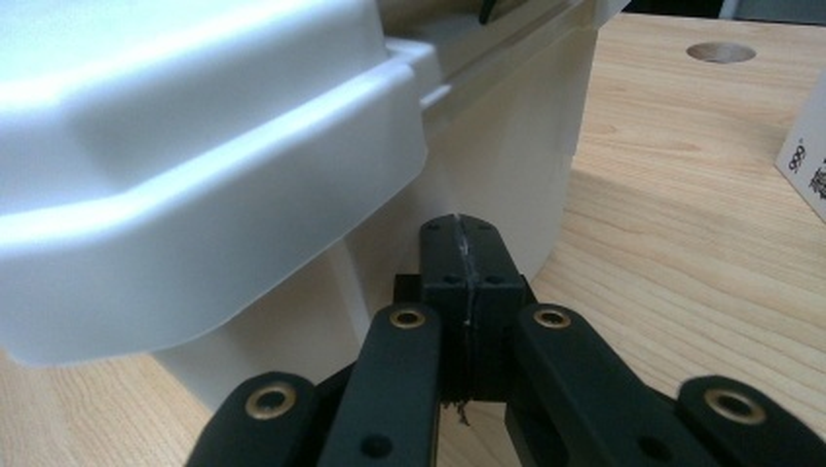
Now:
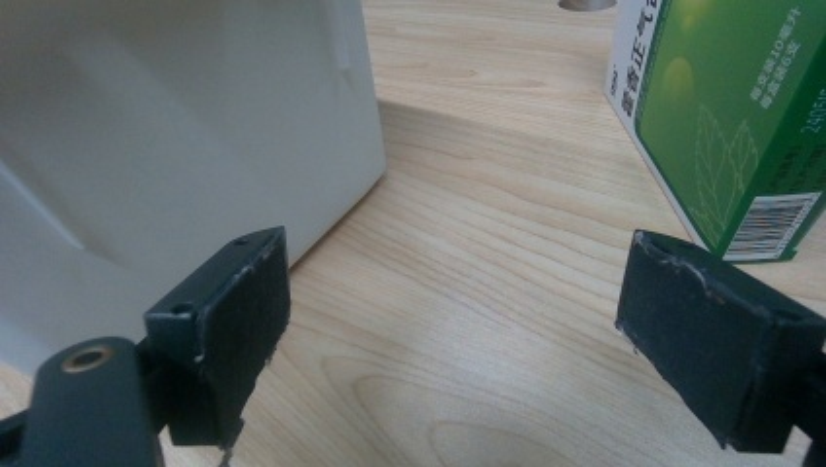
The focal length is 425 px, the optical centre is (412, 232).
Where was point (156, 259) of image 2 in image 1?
hidden
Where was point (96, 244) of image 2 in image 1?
hidden
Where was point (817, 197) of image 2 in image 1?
out of view
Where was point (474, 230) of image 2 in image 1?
[667, 321]
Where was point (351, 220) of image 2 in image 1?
hidden
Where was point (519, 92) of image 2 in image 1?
[672, 156]
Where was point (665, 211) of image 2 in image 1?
out of view
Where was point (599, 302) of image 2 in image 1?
out of view
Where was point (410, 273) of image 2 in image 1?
hidden
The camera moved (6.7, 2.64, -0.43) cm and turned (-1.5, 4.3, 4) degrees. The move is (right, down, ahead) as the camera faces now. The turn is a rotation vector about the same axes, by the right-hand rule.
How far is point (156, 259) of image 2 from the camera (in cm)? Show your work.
Match in image 1: hidden, so can't triangulate
Depth ≈ 12.4 cm
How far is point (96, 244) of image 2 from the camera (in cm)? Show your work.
Match in image 1: hidden, so can't triangulate
Depth ≈ 10.8 cm
